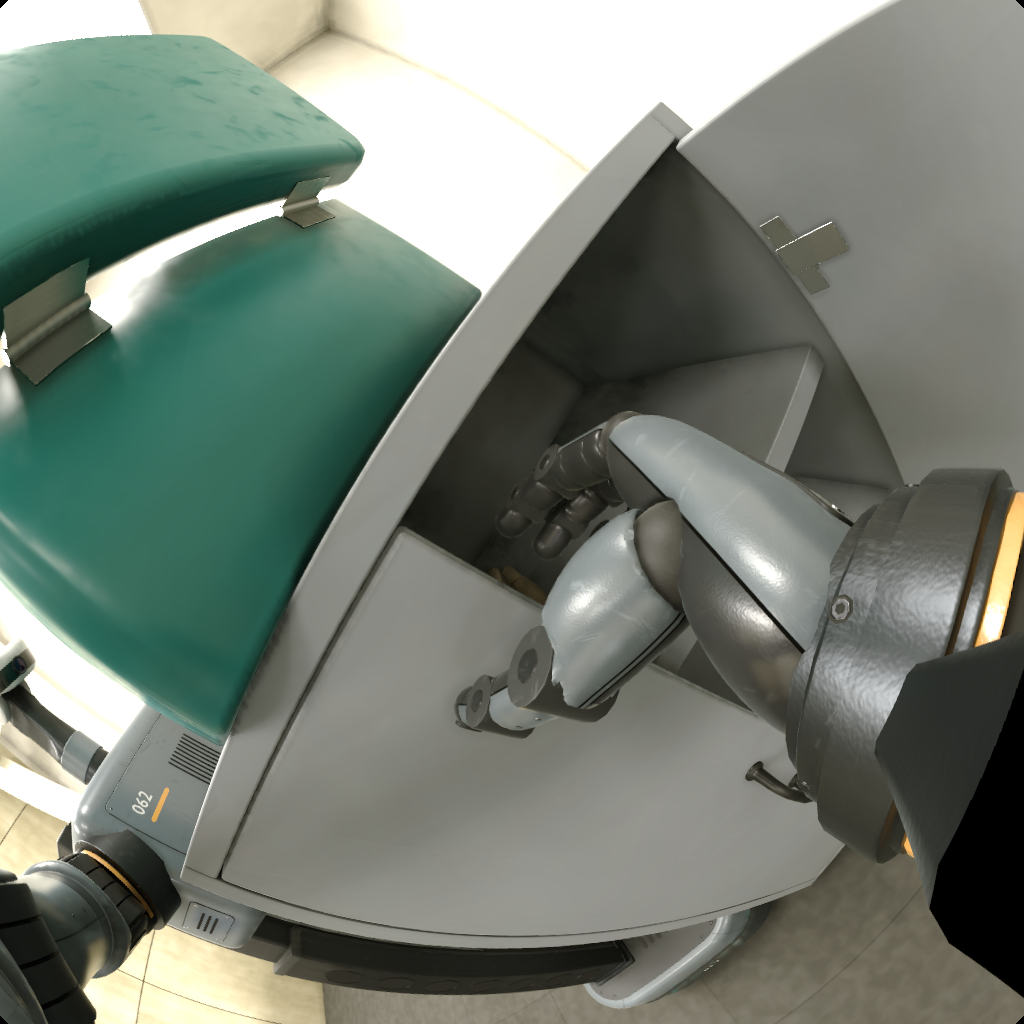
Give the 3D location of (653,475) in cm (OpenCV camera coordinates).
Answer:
(3.2, -0.8, 9.6)

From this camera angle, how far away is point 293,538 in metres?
0.169

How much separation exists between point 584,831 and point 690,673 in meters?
0.289

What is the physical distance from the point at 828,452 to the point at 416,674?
0.461 metres

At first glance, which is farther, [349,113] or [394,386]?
[349,113]

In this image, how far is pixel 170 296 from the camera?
176 mm

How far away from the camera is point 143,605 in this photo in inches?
4.53

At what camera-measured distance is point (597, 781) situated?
22.8 centimetres

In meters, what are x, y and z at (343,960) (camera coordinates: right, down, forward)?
(-0.244, 0.651, 0.349)

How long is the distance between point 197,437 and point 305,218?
0.869 feet

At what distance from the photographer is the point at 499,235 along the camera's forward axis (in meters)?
2.026

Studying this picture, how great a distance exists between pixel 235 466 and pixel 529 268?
0.516ft

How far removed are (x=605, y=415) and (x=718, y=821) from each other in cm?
48.0

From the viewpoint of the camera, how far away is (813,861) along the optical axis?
0.459 meters

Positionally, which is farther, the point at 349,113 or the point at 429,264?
the point at 349,113

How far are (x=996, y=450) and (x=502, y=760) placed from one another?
444 mm

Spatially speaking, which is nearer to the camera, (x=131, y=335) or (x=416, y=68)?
(x=131, y=335)

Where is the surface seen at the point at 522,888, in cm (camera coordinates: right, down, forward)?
(0.8, 27.2, 23.0)

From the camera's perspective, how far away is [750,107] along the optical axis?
5.09 inches

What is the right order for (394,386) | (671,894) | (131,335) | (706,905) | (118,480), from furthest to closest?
(706,905)
(671,894)
(394,386)
(131,335)
(118,480)

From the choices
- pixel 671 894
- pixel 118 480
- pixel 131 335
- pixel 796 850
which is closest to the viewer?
pixel 118 480

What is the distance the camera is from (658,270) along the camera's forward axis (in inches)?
12.50

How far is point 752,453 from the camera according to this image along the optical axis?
285mm
